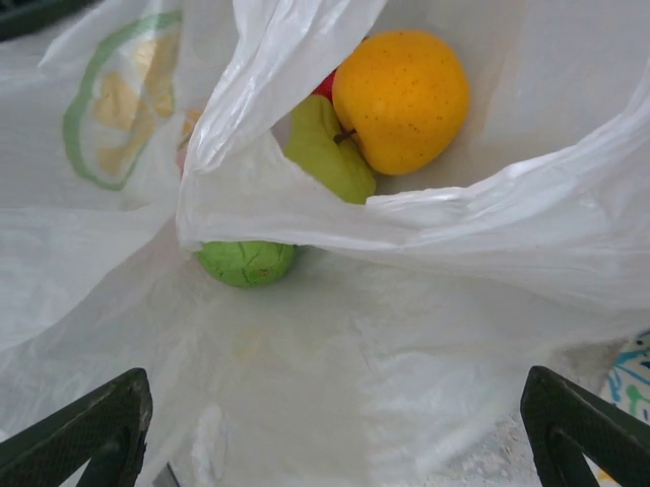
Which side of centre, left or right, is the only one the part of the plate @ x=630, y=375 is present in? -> right
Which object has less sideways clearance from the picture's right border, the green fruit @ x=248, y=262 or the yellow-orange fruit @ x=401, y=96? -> the yellow-orange fruit
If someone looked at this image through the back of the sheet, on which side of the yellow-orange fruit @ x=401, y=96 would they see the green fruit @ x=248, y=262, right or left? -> right
